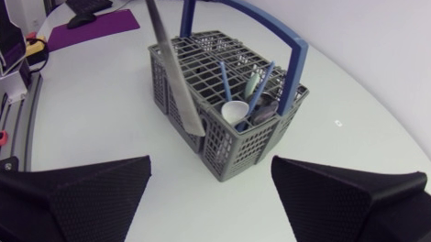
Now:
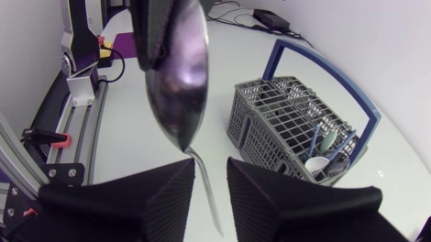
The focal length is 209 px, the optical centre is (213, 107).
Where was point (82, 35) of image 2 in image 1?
[5, 29]
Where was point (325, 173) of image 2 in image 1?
[250, 122]
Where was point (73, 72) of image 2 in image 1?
[5, 70]
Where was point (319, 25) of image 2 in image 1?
out of view
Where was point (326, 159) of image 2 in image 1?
[245, 104]
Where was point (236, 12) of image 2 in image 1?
out of view
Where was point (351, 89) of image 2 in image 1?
[264, 20]
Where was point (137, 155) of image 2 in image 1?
[67, 139]
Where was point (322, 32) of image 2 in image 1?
out of view
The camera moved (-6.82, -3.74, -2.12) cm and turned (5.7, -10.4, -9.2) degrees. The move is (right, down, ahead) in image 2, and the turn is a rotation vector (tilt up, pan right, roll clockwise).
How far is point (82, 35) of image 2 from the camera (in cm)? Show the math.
Same point in image 1: (5, 29)
Lens distortion: too large to triangulate
Estimated depth ≈ 32.4 cm
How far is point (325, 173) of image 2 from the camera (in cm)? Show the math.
Same point in image 1: (250, 122)
Lens distortion: too large to triangulate
Estimated depth ≈ 23.1 cm
